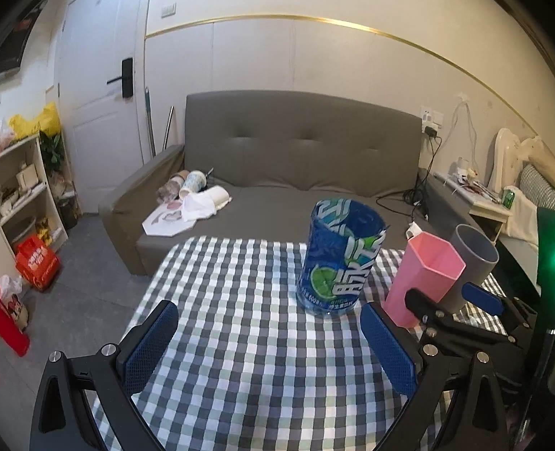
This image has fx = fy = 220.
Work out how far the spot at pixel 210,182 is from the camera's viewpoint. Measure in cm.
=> 97.8 centimeters
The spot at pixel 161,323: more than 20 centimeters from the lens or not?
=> No
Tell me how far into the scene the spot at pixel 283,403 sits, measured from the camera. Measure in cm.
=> 13.9 centimeters
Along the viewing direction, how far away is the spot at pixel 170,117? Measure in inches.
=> 38.0 inches
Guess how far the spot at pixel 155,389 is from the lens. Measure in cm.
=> 13.1 centimeters
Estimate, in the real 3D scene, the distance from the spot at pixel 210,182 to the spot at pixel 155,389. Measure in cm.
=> 93.5 centimeters
